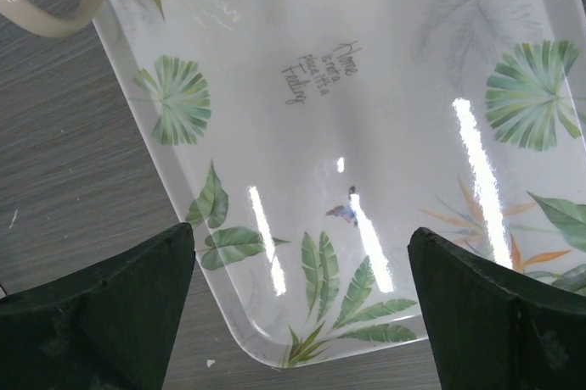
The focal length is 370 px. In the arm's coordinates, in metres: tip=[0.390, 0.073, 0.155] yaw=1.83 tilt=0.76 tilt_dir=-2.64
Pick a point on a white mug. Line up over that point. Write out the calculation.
White mug: pixel (1, 0)
Spot straight below the gripper: (342, 189)
Offset right in the picture ≈ -0.150 m
Offset up in the picture ≈ 0.105 m
Picture right, in the arm's axes = (cos(yaw), sin(yaw)) = (cos(1.83), sin(1.83)) = (-0.256, 0.967)
Picture up, in the arm's axes = (-sin(yaw), cos(yaw)) = (-0.967, -0.256)
Move = offset right * picture right + offset up * picture up = -0.150 * (-0.256, 0.967) + 0.105 * (-0.967, -0.256) = (-0.063, -0.172) m
Goal = tip + move = (0.390, 0.073) + (-0.063, -0.172) = (0.327, -0.099) m
Length of the move = sqrt((-0.063)^2 + (-0.172)^2) = 0.183 m
Lined up to begin with (within 0.02 m)? 0.183 >= 0.02, so no
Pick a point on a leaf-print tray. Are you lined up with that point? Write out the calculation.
Leaf-print tray: pixel (361, 112)
Spot straight below the gripper: (342, 189)
Offset right in the picture ≈ 0.014 m
Offset up in the picture ≈ 0.056 m
Picture right, in the arm's axes = (cos(yaw), sin(yaw)) = (cos(1.83), sin(1.83)) = (-0.256, 0.967)
Picture up, in the arm's axes = (-sin(yaw), cos(yaw)) = (-0.967, -0.256)
Move = offset right * picture right + offset up * picture up = 0.014 * (-0.256, 0.967) + 0.056 * (-0.967, -0.256) = (-0.058, -0.001) m
Goal = tip + move = (0.390, 0.073) + (-0.058, -0.001) = (0.332, 0.072) m
Length of the move = sqrt((-0.058)^2 + (-0.001)^2) = 0.058 m
Lined up (within 0.02 m)? 0.058 >= 0.02, so no
